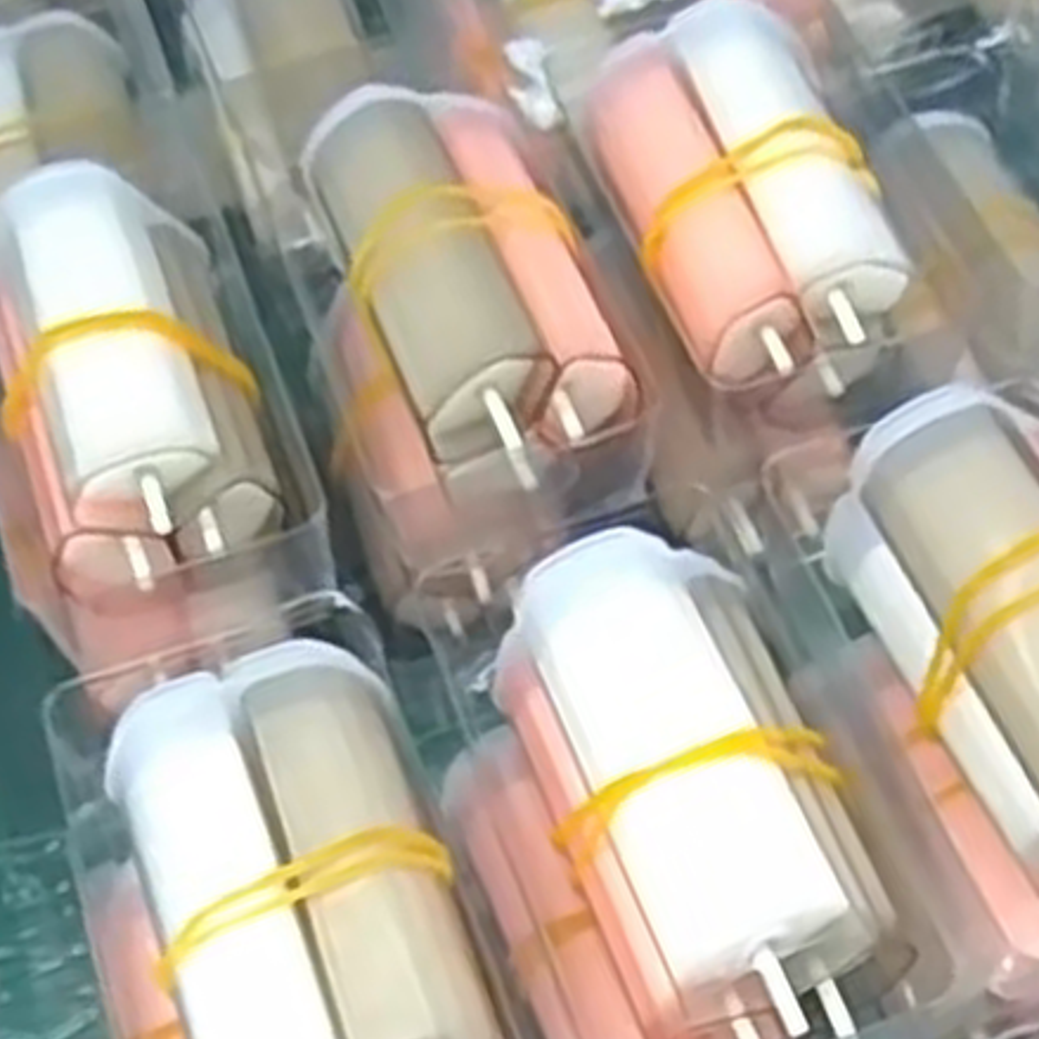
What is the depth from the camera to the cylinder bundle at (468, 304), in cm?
26.8
